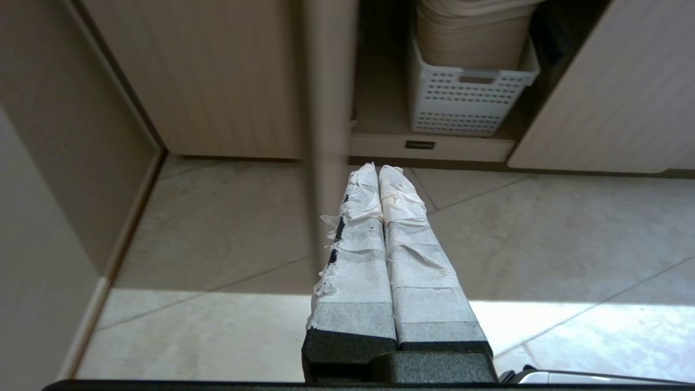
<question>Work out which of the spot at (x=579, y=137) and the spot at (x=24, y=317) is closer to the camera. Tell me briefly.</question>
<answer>Closer: the spot at (x=24, y=317)</answer>
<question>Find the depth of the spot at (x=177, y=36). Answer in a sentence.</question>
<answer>It's roughly 60.0 cm from the lens.</answer>
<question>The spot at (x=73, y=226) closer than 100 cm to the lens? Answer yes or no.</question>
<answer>yes</answer>
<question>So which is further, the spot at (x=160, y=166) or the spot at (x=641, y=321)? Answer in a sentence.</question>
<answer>The spot at (x=160, y=166) lies farther out.</answer>
